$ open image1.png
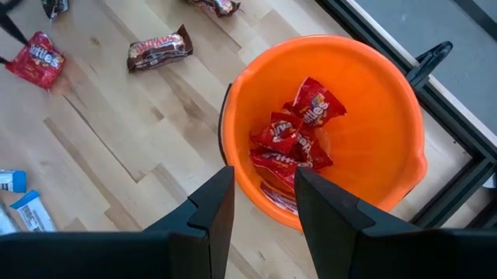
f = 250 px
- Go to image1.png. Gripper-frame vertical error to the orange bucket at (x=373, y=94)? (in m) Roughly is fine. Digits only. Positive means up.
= 0.01
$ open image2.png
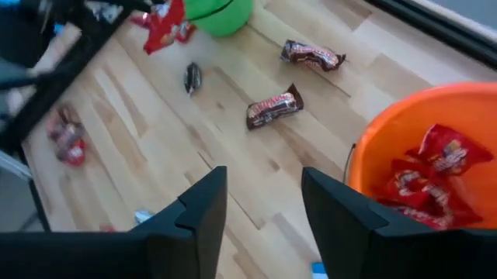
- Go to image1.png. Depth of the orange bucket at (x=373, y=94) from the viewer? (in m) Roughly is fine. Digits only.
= 0.24
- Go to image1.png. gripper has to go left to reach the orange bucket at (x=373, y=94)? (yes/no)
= No
